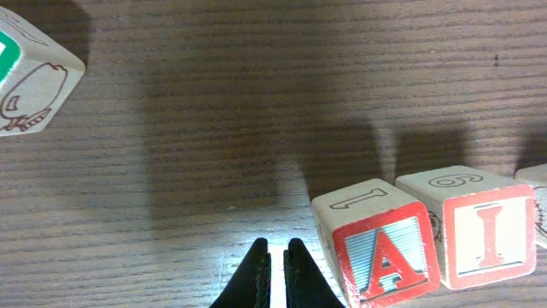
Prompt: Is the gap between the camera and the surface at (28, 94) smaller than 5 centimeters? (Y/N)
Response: N

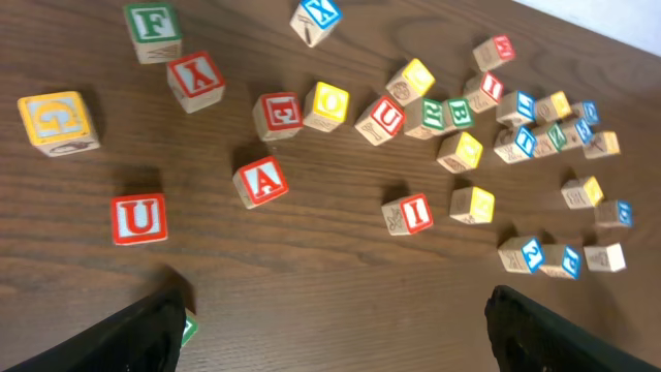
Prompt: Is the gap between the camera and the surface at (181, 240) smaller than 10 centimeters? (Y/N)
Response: N

